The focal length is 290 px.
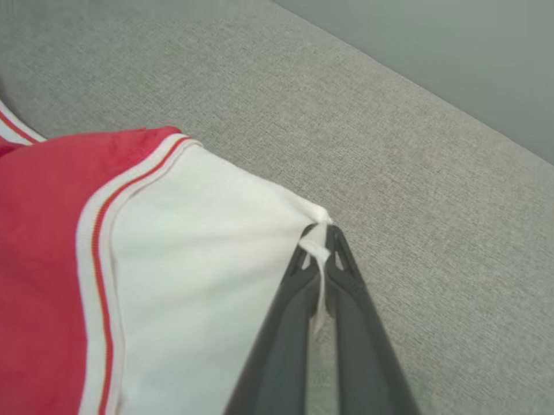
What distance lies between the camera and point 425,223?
0.185 meters

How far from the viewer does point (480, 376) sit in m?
0.155

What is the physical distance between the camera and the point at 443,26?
0.335 m

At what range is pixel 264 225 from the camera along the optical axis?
157mm

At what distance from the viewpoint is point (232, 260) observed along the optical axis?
157mm

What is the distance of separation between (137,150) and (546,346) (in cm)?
29.4

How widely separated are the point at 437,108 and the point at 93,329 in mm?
288

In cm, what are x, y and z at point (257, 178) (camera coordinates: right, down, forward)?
(-1.1, -1.7, 17.0)

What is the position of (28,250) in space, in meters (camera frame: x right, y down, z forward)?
(-0.140, 0.024, 0.173)

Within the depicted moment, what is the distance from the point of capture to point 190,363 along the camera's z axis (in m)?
0.148

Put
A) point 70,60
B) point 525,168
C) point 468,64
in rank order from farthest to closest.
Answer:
point 468,64 > point 70,60 > point 525,168

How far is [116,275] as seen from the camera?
16.8 cm

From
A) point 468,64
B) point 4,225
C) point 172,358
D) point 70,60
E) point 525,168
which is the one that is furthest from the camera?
point 468,64

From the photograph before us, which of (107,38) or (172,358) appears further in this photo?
(107,38)

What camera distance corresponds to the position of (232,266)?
156 millimetres

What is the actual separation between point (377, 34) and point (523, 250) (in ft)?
1.230

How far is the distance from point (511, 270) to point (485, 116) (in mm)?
313

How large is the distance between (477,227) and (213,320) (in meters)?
0.183

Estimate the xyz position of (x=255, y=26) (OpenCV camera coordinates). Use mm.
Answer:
(-18, -160, 250)

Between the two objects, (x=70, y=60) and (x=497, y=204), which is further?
(x=70, y=60)

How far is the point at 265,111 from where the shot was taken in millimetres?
214

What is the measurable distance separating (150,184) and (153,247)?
3.9 centimetres
